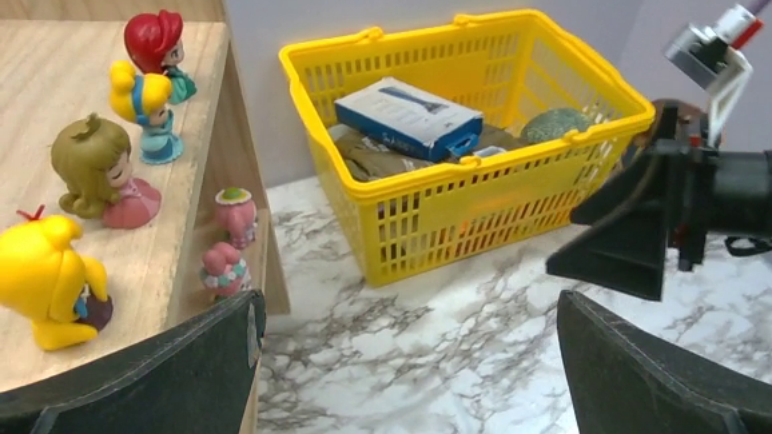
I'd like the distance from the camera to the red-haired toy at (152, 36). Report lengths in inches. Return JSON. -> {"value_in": 12.3}
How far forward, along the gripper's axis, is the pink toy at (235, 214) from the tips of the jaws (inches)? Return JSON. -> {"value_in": 10.1}
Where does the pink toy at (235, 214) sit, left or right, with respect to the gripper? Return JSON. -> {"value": "left"}
